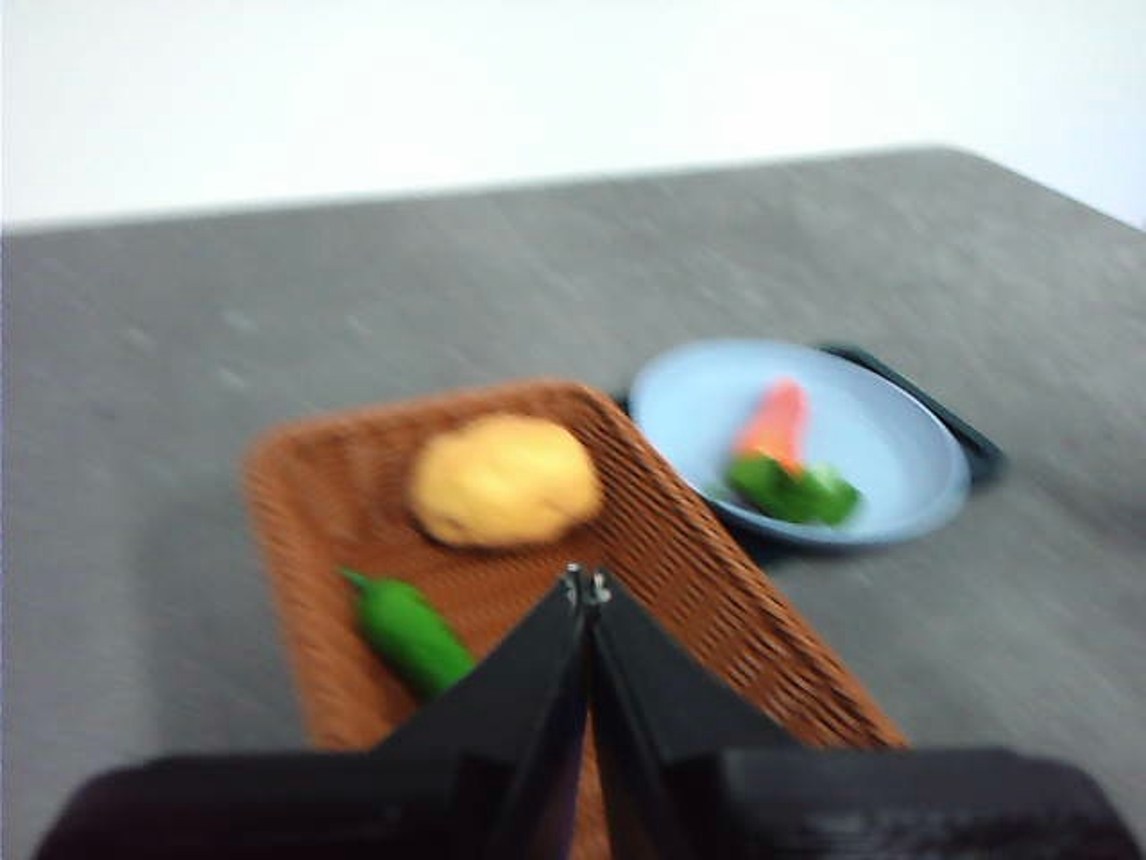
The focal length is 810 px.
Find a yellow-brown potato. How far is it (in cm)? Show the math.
Location: (507, 479)
Opposite edges: (408, 491), (595, 469)
Apparent span = sqrt((595 - 408)^2 + (491 - 469)^2) = 188 px
True span ≈ 9.3 cm
Distance = focal length * true span / apparent span = 810 * 9.3 / 188 = 40.1 cm
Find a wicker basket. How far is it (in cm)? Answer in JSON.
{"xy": [324, 475], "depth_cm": 41.0}
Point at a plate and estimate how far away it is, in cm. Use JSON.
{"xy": [699, 393], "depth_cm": 56.5}
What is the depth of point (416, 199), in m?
0.794
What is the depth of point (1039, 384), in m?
0.643
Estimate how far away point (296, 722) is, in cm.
34.8
